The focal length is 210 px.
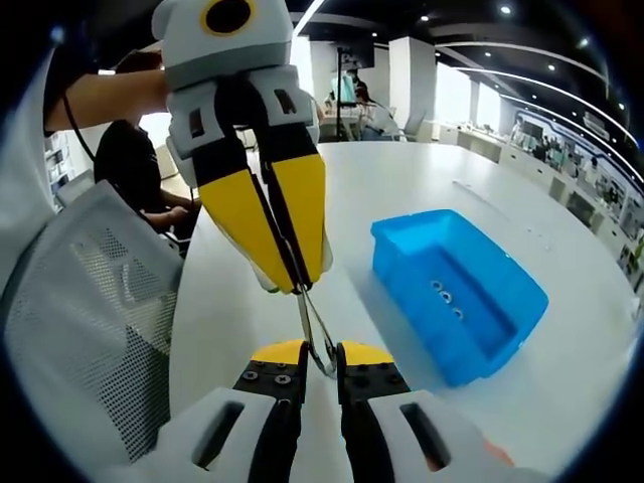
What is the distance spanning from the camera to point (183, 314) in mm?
177

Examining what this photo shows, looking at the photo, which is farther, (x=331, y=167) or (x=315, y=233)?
(x=331, y=167)

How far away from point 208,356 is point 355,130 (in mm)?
2466

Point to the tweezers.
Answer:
(314, 322)

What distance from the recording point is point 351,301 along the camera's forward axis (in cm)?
19.5

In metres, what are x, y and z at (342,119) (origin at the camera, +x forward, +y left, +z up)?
(2.012, -0.207, 1.372)

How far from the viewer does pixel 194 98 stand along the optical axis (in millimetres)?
80

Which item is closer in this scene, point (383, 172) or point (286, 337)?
point (286, 337)

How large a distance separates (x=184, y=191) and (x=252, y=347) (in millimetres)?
3041

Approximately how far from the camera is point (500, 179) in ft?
1.717

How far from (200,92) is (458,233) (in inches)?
10.98

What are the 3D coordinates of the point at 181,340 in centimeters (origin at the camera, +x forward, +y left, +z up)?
(15.3, 13.4, -8.9)

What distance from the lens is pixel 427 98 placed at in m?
3.085

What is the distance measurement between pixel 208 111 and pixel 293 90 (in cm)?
4.6

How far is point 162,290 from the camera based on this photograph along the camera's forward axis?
0.204 meters

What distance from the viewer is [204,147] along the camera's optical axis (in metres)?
0.073

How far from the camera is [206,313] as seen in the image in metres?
0.181

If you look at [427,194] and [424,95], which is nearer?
[427,194]
